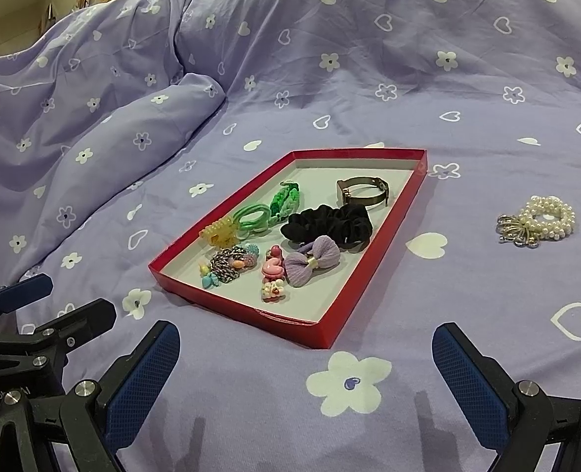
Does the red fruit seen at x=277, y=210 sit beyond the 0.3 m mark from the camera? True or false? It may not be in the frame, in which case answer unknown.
unknown

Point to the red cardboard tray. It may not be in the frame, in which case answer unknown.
x=337, y=326

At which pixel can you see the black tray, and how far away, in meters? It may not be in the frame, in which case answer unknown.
unknown

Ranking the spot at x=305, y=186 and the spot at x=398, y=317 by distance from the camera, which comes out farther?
the spot at x=305, y=186

